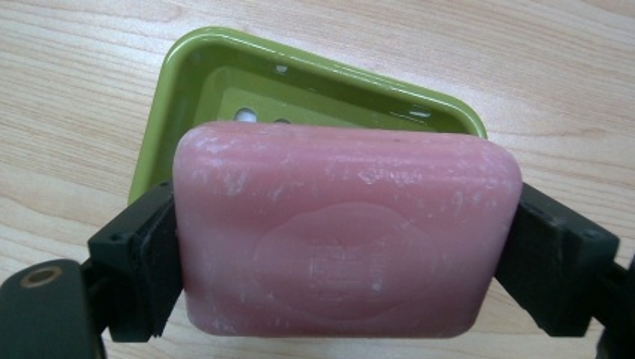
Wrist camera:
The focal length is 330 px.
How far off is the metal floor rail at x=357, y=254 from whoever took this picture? I can't tell, because I don't see any metal floor rail.
Give a pixel on the pink soap, and its distance along the optical axis in inches. x=345, y=228, 2.7 in
Point to a can. I can't answer that: there isn't a can in the photo.
Point to the green dish, then give the depth in inches. x=226, y=90, 5.7 in
Find the distance between the spot at x=211, y=281 and the camera. 2.9 in.
So how far away from us is the spot at x=471, y=50 in this picture? The spot at x=471, y=50 sits about 6.1 in away.
